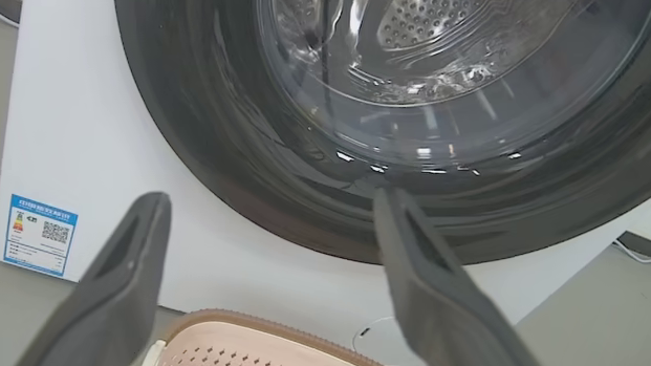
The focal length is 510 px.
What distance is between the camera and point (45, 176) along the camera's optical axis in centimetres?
54.5

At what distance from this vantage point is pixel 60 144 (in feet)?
1.695

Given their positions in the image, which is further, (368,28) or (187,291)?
(187,291)

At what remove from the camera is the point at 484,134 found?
0.520 m

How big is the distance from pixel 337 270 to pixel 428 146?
194mm

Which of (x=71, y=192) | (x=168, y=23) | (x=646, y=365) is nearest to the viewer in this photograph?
(x=168, y=23)

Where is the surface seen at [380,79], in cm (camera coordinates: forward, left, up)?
(49.8, -5.1, 10.0)

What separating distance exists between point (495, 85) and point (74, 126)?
41.6 cm

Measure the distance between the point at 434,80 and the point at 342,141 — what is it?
0.106 metres

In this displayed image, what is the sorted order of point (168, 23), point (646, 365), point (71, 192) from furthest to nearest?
point (646, 365) > point (71, 192) > point (168, 23)

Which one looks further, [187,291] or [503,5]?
[187,291]

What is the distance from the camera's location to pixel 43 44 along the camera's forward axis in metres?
0.449

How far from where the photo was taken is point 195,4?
0.403 m

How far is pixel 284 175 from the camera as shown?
49.3 centimetres

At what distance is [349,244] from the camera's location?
1.773 feet

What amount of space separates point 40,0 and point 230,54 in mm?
173

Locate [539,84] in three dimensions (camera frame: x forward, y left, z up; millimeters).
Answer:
(498, -199, 93)

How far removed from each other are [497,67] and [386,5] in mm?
123

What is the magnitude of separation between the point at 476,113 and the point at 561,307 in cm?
80.1

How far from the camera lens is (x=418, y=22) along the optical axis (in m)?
0.475

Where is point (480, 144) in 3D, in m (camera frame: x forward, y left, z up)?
(0.523, -0.151, 0.039)

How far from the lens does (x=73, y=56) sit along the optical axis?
45.4cm

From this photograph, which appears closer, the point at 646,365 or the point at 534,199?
the point at 534,199
